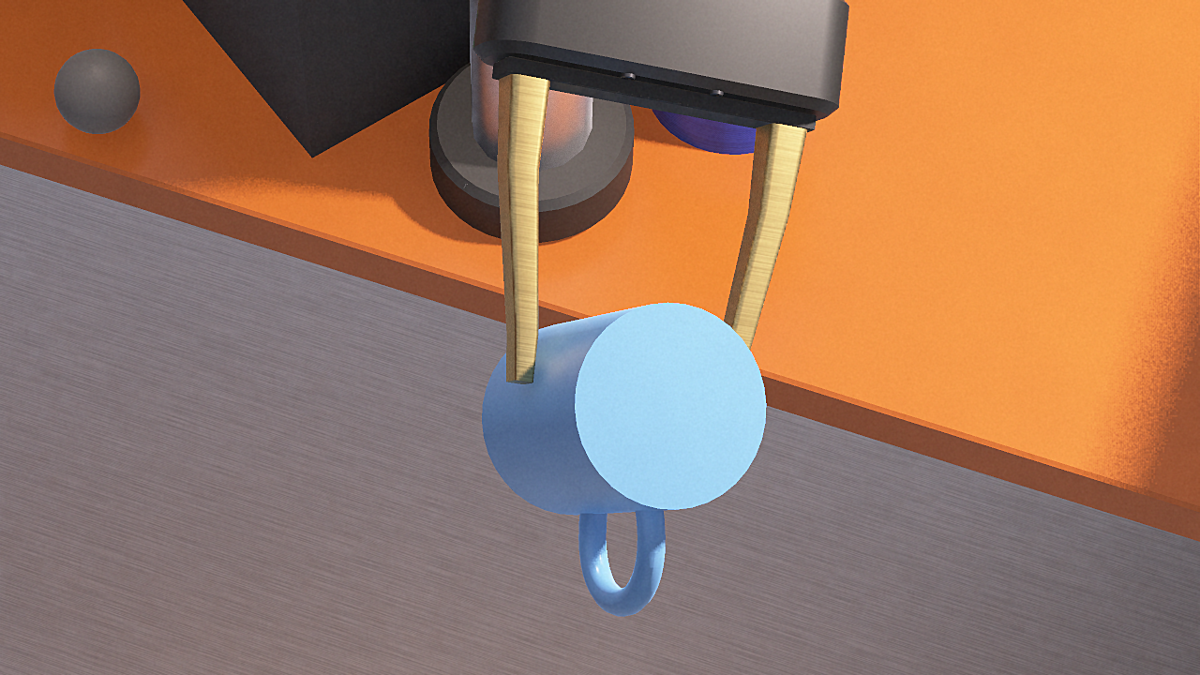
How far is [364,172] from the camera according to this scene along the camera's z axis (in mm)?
1602

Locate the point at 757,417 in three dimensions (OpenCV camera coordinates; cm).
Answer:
(5.4, 2.8, 109.3)

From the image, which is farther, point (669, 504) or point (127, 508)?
point (127, 508)

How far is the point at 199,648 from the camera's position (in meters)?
2.320

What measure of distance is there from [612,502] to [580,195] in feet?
1.580

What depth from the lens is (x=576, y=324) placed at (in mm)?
1120

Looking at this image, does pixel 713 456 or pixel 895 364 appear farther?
pixel 895 364

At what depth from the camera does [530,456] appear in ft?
3.673

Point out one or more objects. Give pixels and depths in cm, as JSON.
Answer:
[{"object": "mug", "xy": [627, 429], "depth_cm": 107.6}]

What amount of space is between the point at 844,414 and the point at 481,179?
8.31 inches

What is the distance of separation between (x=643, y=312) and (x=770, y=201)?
0.293 feet

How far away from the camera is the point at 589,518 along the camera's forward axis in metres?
1.147

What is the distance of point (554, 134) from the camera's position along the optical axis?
5.053ft

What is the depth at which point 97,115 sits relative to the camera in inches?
62.30

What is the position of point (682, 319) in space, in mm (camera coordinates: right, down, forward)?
(28, -6, 1086)

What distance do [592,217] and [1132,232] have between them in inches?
10.66

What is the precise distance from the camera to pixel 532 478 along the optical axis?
3.712 feet

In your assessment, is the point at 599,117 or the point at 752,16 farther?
the point at 599,117
